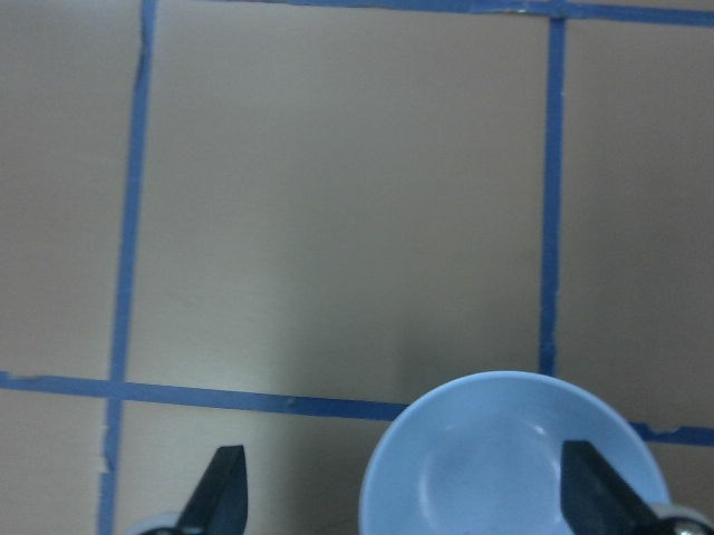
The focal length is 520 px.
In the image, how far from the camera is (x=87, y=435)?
1.028ft

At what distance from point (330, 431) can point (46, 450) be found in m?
0.176

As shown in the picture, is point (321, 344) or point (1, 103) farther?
point (1, 103)

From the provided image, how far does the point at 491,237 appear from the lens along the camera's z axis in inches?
12.00

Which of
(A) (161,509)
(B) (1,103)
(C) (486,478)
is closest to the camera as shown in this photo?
(C) (486,478)

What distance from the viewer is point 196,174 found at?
319 mm

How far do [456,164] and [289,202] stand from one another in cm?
10.3

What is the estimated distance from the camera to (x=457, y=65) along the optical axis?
0.312 metres

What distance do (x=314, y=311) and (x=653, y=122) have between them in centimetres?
22.9

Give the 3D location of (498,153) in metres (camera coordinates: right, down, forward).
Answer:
(0.081, -0.068, 0.307)

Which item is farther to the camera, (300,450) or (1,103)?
(1,103)

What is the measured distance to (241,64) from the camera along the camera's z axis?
0.321 meters

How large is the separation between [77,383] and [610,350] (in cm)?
31.9

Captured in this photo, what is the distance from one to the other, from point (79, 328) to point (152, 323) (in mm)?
46

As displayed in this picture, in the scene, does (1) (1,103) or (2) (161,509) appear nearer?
(2) (161,509)

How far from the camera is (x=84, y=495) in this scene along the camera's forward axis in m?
0.311

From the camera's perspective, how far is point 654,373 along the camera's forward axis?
294 millimetres

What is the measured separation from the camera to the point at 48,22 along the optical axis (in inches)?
13.07

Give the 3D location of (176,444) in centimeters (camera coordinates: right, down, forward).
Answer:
(-11.1, 10.7, 30.9)

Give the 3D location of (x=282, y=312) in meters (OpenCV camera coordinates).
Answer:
(-0.048, 0.028, 0.310)

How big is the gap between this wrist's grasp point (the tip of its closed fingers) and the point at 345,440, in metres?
0.151

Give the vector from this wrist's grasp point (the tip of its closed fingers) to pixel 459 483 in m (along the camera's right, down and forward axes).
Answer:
(0.042, 0.063, 0.127)

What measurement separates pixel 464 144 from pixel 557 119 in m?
0.056

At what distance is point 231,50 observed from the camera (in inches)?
12.69

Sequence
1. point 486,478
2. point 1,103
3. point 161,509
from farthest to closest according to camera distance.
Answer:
point 1,103
point 161,509
point 486,478

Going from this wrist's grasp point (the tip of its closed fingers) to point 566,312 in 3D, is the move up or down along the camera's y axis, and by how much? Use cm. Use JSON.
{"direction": "up", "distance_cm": 3.2}

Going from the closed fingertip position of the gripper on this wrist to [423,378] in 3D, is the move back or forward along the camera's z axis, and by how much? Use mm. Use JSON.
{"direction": "forward", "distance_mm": 142}
